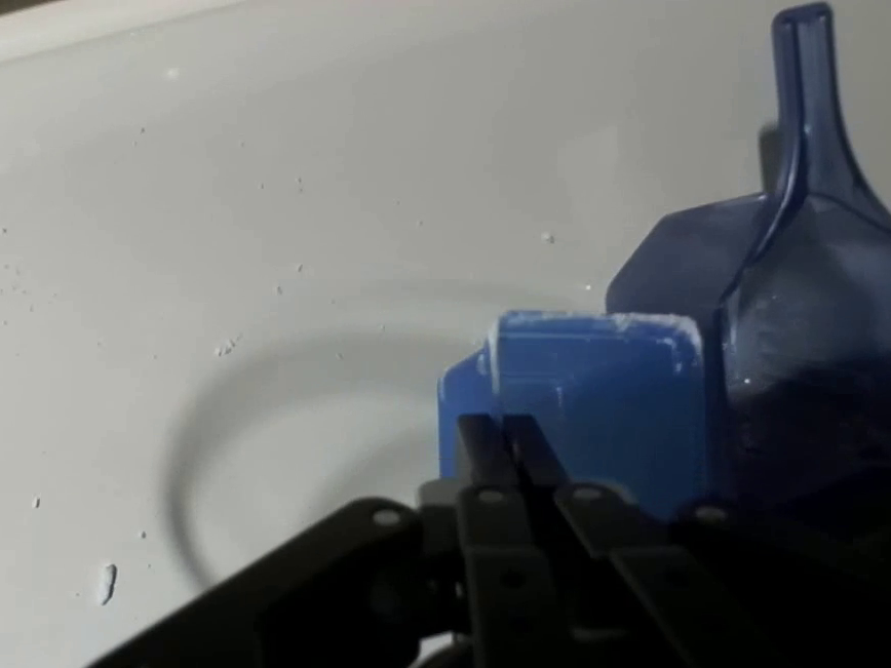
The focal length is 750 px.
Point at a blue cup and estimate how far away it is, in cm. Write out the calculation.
Position in the image: (617, 385)
Opposite edges: (438, 410), (706, 416)
Size in pixels = sqrt((706 - 438)^2 + (416 - 410)^2) = 268 px
True size ≈ 6.3 cm
Distance = focal length * true size / size in pixels = 750 * 6.3 / 268 = 17.6 cm
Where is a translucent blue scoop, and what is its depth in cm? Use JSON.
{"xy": [831, 286], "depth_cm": 20.2}
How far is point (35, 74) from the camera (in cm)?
20.4
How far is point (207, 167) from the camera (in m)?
0.218
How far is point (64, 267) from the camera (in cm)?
21.4
